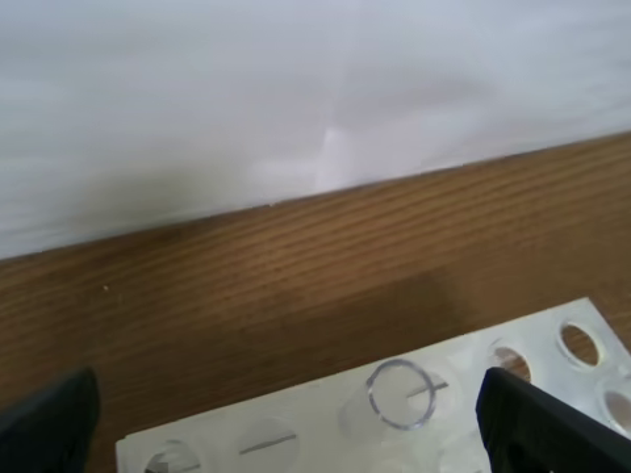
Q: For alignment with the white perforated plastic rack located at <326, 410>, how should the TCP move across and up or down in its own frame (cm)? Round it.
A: Right by 1 cm, down by 4 cm.
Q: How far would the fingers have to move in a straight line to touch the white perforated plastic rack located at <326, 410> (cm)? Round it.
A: 5 cm.
